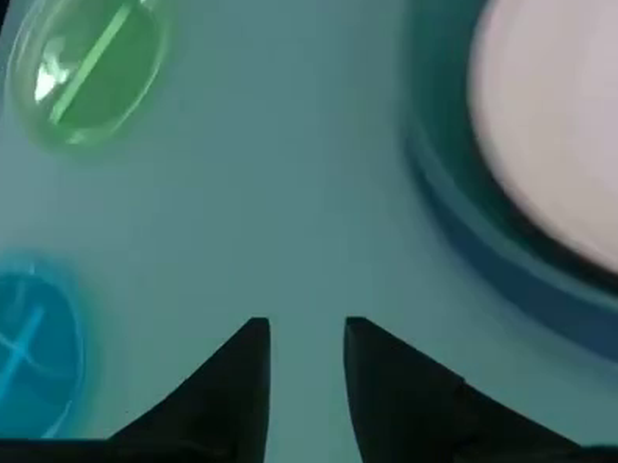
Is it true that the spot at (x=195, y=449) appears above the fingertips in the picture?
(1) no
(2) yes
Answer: (1)
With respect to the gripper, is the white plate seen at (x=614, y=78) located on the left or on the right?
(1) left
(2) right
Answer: (2)
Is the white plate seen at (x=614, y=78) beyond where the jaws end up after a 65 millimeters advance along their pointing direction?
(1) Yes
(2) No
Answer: (1)
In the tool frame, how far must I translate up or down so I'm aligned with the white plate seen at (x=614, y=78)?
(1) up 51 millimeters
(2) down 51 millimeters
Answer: (1)
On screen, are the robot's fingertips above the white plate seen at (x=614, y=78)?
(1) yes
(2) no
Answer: (2)
